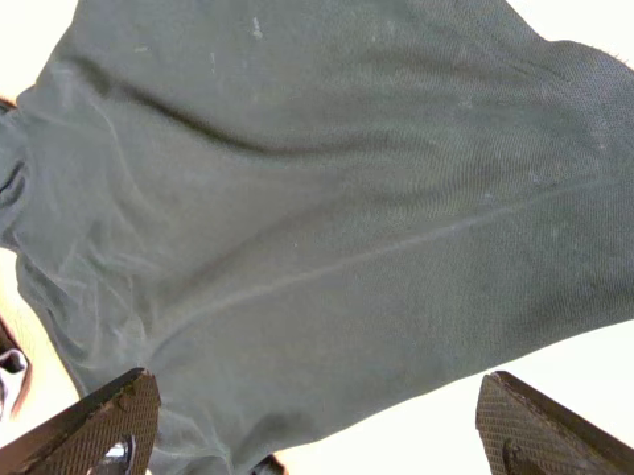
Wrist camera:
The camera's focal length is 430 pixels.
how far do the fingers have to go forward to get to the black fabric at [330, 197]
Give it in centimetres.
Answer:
18.0
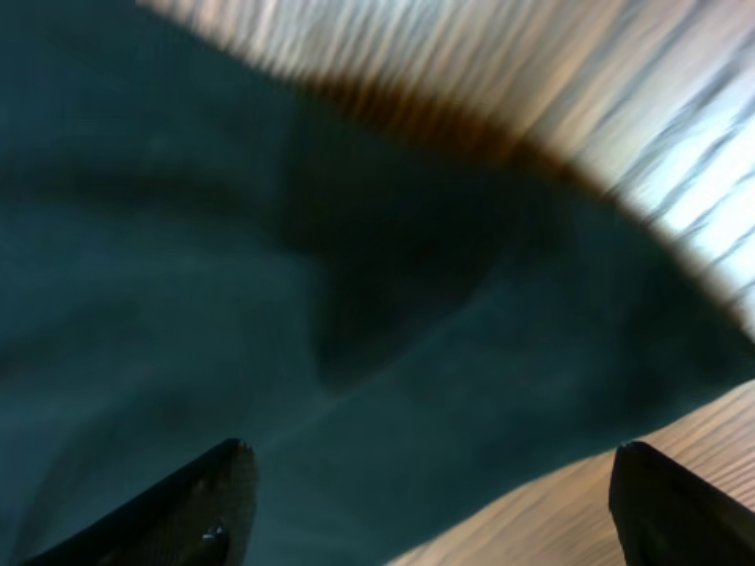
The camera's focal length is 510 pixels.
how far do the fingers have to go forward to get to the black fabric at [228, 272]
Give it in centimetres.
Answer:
5.3
